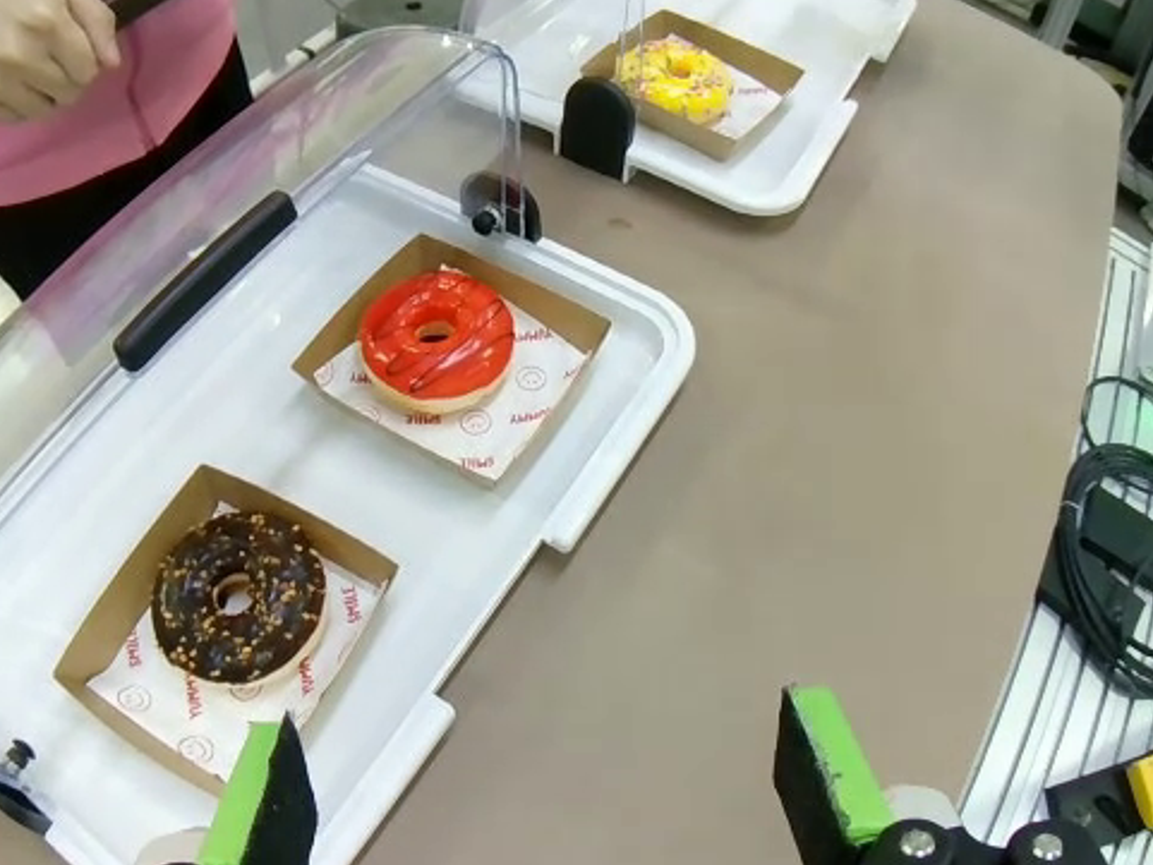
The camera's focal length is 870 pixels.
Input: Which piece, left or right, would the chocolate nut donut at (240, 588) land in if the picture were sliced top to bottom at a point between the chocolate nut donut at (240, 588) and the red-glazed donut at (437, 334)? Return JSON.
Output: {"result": "left"}
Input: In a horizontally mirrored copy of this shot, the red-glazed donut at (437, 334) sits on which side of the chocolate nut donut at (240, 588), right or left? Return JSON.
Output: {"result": "left"}
